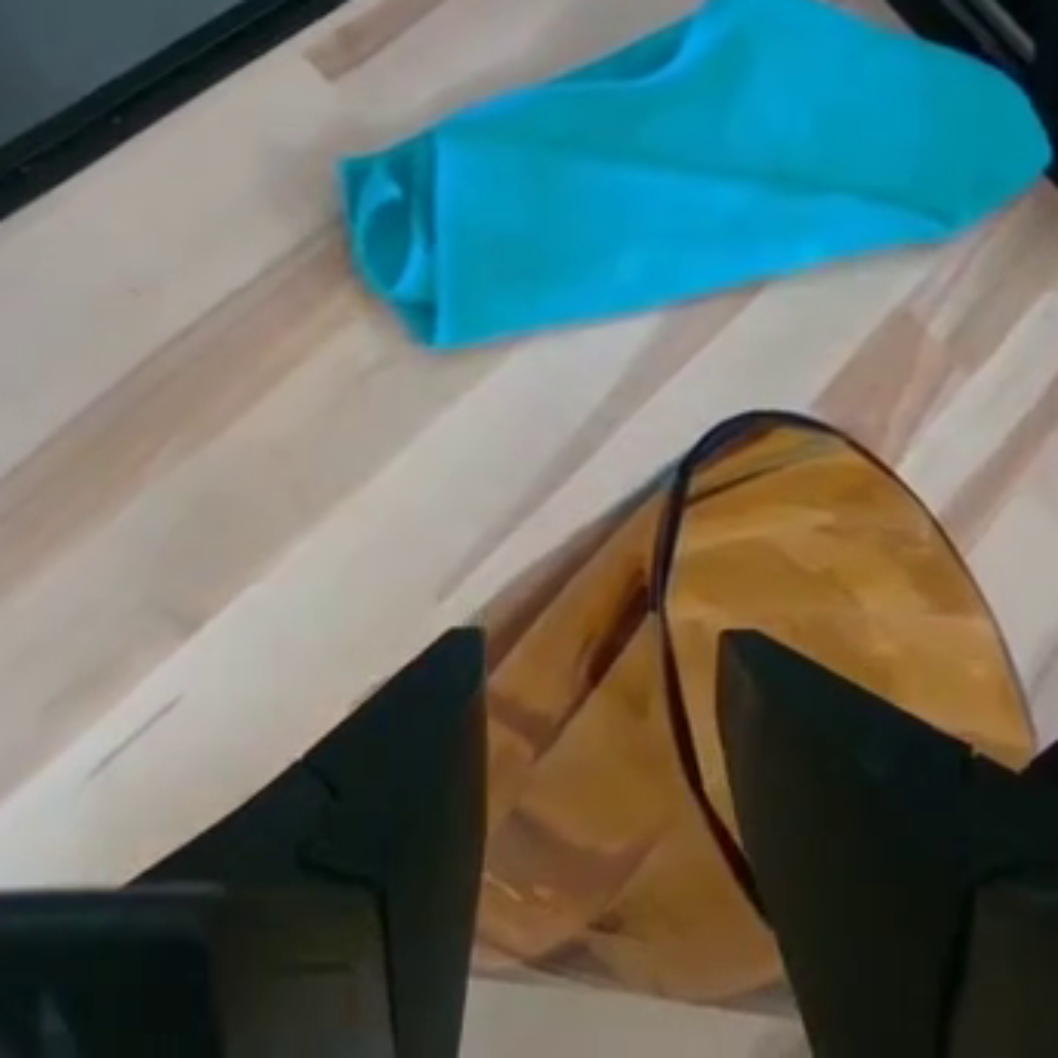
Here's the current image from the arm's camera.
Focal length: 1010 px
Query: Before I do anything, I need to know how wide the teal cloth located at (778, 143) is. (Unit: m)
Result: 0.107 m
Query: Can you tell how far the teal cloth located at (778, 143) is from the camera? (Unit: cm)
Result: 39.7 cm
